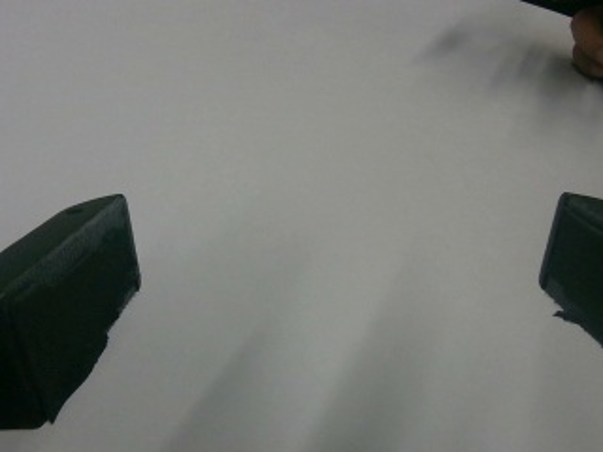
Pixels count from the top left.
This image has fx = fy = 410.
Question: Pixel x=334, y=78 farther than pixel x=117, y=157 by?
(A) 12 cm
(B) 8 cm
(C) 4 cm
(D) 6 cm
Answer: B

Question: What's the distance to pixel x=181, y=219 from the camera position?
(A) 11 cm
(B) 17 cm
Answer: B

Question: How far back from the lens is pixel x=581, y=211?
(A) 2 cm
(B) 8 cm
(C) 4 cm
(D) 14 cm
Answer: B

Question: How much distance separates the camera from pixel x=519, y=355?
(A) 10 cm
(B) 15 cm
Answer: B

